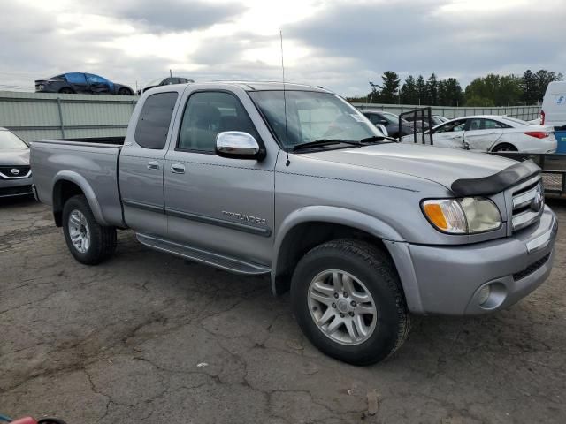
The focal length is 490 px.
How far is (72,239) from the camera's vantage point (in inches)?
214

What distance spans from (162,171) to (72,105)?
1629 cm

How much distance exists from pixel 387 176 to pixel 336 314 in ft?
3.18

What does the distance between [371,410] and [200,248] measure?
2.01 metres

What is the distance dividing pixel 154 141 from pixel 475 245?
2.92 meters

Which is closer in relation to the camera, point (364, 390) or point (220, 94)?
point (364, 390)

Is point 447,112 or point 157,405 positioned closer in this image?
point 157,405

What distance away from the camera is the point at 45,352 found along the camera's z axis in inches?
136

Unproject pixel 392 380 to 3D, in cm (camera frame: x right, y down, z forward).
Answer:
(67, 103, 298)

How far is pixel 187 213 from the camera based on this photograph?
4.02 meters

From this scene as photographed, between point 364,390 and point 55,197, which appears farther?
point 55,197

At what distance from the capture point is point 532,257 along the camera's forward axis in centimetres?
291

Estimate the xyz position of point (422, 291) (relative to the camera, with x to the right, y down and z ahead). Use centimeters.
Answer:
(78, 45, 273)

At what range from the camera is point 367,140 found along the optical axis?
399 centimetres

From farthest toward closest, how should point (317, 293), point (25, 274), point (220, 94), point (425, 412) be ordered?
point (25, 274), point (220, 94), point (317, 293), point (425, 412)

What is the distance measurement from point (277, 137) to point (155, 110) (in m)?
1.60

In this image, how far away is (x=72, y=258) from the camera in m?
5.71

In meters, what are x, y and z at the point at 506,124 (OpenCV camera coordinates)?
(5.44, -2.14, 11.84)

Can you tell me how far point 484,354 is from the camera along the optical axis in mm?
3264

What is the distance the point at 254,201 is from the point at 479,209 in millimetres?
1517

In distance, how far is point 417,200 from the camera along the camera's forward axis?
273cm

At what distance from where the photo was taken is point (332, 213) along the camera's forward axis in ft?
9.86

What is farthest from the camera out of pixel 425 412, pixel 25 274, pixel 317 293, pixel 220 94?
pixel 25 274
